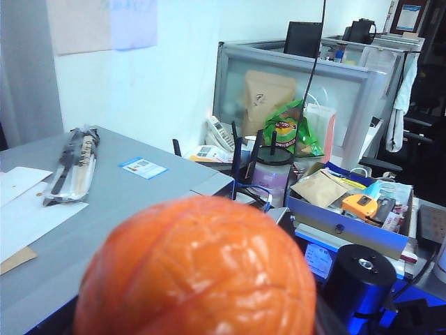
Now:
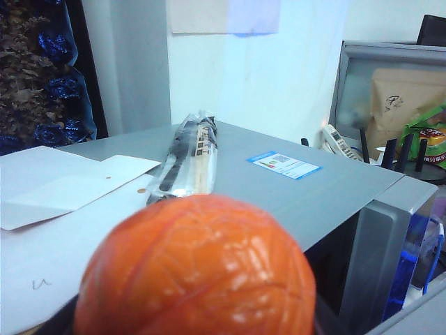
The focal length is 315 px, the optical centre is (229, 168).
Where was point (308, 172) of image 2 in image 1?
[158, 173]
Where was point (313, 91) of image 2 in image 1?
[196, 89]
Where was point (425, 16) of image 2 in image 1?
[290, 22]
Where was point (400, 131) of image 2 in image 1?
[263, 123]
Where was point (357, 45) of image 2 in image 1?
[233, 47]
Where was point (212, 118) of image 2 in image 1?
[95, 130]
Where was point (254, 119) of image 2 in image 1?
[142, 117]
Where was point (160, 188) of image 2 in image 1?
[52, 192]
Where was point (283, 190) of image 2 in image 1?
[137, 187]
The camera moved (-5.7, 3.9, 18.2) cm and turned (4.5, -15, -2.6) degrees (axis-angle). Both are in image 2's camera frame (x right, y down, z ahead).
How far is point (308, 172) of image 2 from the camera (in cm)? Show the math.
Match in image 1: (158, 173)
Lens distortion: small
Corrected for the turn = (158, 173) rotated by (-4.5, 15, 2.6) degrees = (241, 196)
Shift in x = 241 - 308 = -67 px
Pixels from centre = 241 - 229 = 12 px
Depth = (focal length · move right - pixels from centre · move ahead) / shift = (315 · (-5.7) - 12 · 18.2) / (-67) = (-1795.5 - 218.4) / (-67) = -2013.9 / (-67) = 30.1 cm
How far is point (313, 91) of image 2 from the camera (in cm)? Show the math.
Match in image 1: (196, 89)
Lens distortion: small
Corrected for the turn = (196, 89) rotated by (-4.5, 15, 2.6) degrees = (282, 115)
Shift in x = 282 - 313 = -31 px
Pixels from centre = 282 - 229 = 53 px
Depth = (focal length · move right - pixels from centre · move ahead) / shift = (315 · (-5.7) - 53 · 18.2) / (-31) = (-1795.5 - 964.6) / (-31) = -2760.1 / (-31) = 89.0 cm
